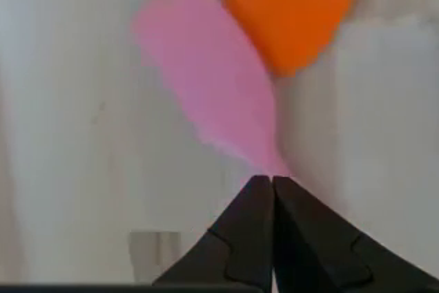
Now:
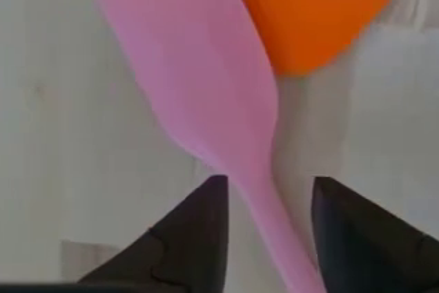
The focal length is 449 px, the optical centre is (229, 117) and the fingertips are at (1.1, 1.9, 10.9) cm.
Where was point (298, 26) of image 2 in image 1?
[283, 34]
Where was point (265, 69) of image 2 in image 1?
[262, 77]
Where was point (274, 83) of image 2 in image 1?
[271, 86]
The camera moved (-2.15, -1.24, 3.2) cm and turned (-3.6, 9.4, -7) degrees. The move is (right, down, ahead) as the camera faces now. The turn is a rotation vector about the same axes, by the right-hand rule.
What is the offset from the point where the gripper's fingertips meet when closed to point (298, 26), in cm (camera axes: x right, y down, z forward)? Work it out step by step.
Same point in image 1: (283, 34)
Lens distortion: small
Corrected for the turn = (283, 34) rotated by (3.6, -9.4, 7) degrees = (221, 8)
Shift in x = 221 - 298 = -77 px
Pixels from centre = 221 - 229 = -8 px
Depth = (focal length * move right - pixels from centre * move ahead) / shift = (449 * (-2.15) - (-8) * 3.2) / (-77) = (-965.35 - (-25.6)) / (-77) = -939.75 / (-77) = 12.2 cm
Right of the camera = (x - centre x) * depth / focal length = (298 - 229) * 12.2 / 449 = 1.9 cm
Down from the camera = (y - centre y) * depth / focal length = (26 - 117) * 12.2 / 449 = -2.5 cm
Offset = (right, down, depth) - fingertips = (1.9, -2.5, 12.2) - (1.1, 1.9, 10.9) = (0.8, -4.4, 1.3) cm
Between the fingers? no
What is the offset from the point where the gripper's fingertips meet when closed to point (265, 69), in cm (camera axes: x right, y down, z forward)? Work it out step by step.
Same point in image 1: (262, 77)
Lens distortion: small
Corrected for the turn = (262, 77) rotated by (3.6, -9.4, 7) degrees = (195, 48)
Shift in x = 195 - 265 = -70 px
Pixels from centre = 195 - 229 = -34 px
Depth = (focal length * move right - pixels from centre * move ahead) / shift = (449 * (-2.15) - (-34) * 3.2) / (-70) = (-965.35 - (-108.8)) / (-70) = -856.55 / (-70) = 12.2 cm
Right of the camera = (x - centre x) * depth / focal length = (265 - 229) * 12.2 / 449 = 1.0 cm
Down from the camera = (y - centre y) * depth / focal length = (69 - 117) * 12.2 / 449 = -1.3 cm
Offset = (right, down, depth) - fingertips = (1.0, -1.3, 12.2) - (1.1, 1.9, 10.9) = (-0.1, -3.2, 1.3) cm
Between the fingers? no
